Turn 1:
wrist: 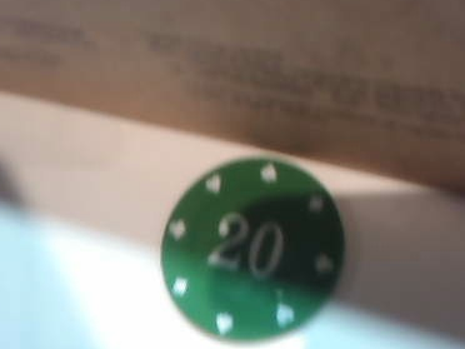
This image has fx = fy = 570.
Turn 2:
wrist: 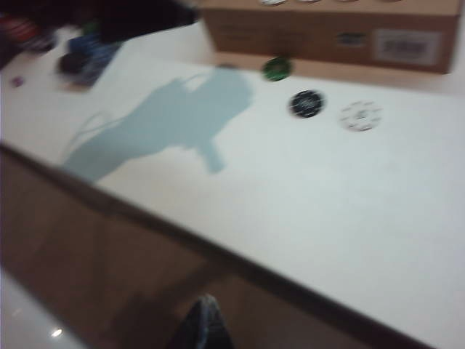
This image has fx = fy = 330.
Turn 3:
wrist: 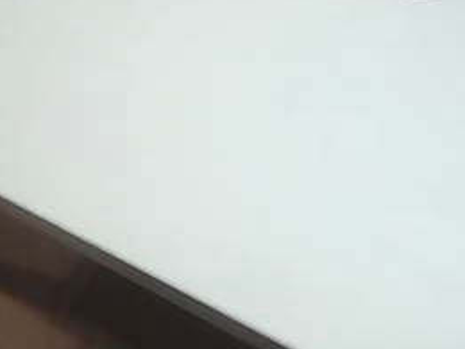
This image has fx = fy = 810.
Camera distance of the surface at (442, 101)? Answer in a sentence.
It's about 0.330 m away.
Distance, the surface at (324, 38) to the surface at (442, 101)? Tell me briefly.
Best guess: 0.062 m.
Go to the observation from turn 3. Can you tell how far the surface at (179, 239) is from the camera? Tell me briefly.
Somewhere near 0.325 m.
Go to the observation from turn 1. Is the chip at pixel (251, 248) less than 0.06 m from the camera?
No
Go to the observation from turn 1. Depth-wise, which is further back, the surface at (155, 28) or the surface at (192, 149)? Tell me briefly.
The surface at (192, 149).
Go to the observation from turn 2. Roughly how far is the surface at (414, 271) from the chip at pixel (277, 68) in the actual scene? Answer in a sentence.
They're about 0.274 m apart.
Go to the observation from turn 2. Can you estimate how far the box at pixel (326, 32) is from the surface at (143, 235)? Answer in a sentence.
They're about 0.978 m apart.
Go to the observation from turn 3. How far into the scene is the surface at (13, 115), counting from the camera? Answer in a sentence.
It's roughly 0.383 m from the lens.
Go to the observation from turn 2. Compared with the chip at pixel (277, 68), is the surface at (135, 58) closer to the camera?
No
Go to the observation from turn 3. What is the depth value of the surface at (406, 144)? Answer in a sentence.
I'd say 0.323 m.
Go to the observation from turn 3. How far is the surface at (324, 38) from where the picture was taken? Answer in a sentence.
The camera is 0.362 m from the surface at (324, 38).
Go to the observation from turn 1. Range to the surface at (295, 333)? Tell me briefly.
Roughly 0.108 m from the viewpoint.
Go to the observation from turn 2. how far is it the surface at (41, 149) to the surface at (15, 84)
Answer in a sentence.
It's about 0.210 m.
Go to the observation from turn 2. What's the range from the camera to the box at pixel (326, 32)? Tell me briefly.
Roughly 0.361 m from the viewpoint.
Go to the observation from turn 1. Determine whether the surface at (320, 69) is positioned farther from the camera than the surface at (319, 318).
No
